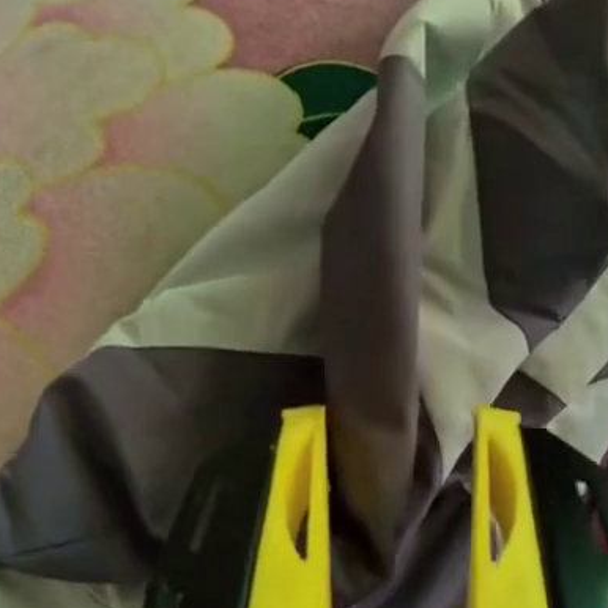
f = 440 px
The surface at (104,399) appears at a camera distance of 195 mm.
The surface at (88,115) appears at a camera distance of 300 mm.
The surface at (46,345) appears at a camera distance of 261 mm.
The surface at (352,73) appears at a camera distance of 338 mm.
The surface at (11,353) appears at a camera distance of 257 mm.
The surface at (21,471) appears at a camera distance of 182 mm.
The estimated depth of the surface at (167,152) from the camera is 301 mm.
